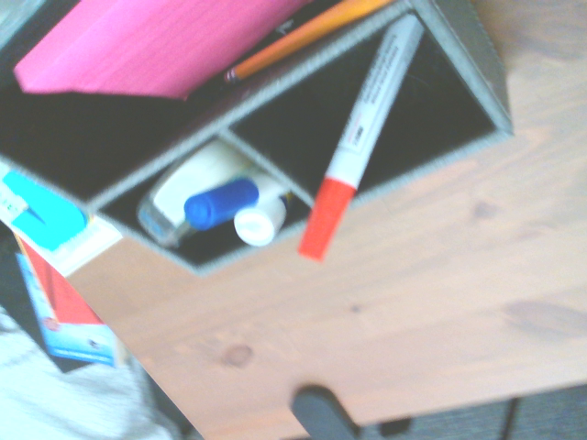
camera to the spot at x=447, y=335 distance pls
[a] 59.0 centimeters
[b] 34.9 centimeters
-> b
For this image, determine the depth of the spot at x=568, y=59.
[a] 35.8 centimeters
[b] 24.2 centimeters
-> b
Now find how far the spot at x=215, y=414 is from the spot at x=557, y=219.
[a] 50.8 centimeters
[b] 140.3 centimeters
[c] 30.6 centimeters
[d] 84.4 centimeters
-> c
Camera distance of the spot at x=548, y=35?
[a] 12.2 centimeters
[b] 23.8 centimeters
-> b
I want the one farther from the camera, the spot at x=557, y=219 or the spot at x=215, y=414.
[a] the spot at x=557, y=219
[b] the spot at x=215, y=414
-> b
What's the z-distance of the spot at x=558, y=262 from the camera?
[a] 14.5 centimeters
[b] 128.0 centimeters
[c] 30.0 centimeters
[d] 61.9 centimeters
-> c
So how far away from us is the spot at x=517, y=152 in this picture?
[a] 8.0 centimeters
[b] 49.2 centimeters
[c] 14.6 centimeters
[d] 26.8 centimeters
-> d
